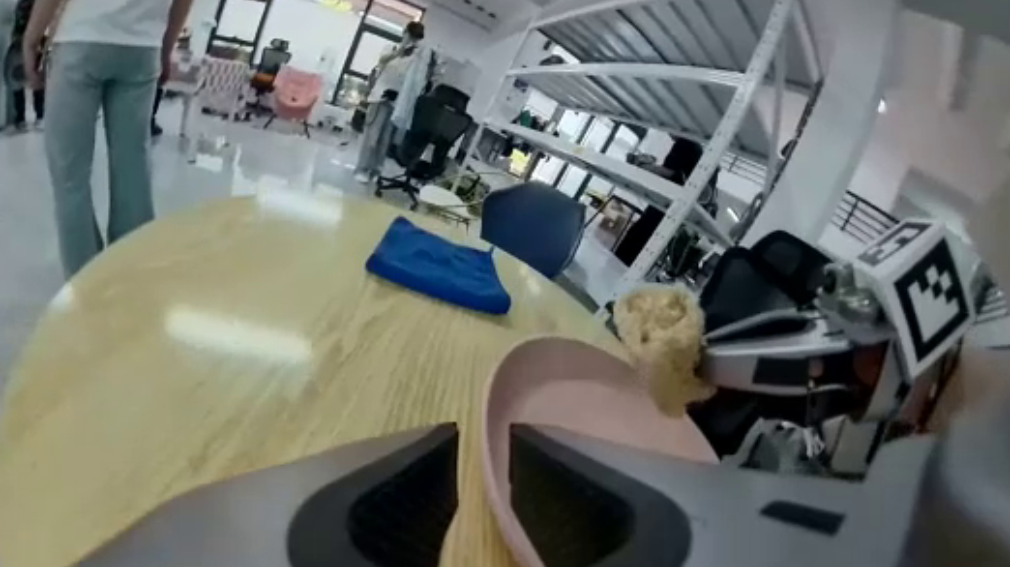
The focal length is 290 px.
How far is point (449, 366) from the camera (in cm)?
22.7
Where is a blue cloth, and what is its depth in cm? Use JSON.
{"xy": [411, 256], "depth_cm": 32.1}
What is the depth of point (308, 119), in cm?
402.3
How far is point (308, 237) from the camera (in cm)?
28.3
